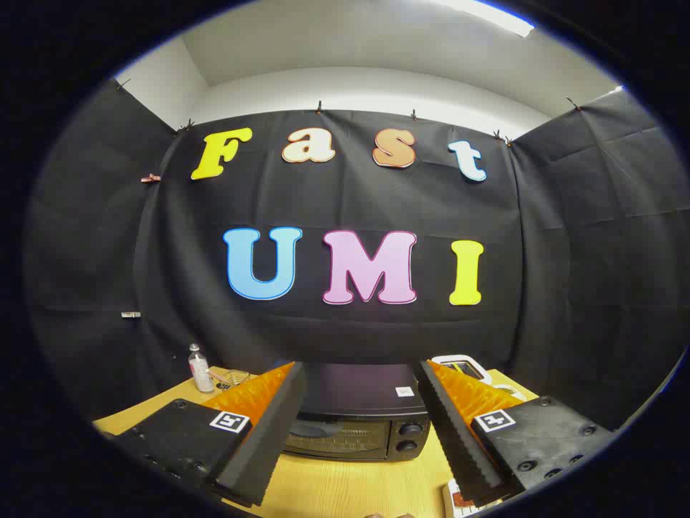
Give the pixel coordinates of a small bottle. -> (200, 367)
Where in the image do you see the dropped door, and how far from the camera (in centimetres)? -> The camera can't see the dropped door from here.
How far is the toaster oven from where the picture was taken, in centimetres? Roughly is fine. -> The depth is 27 cm.
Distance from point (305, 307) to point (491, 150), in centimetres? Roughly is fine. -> Close to 133 cm.
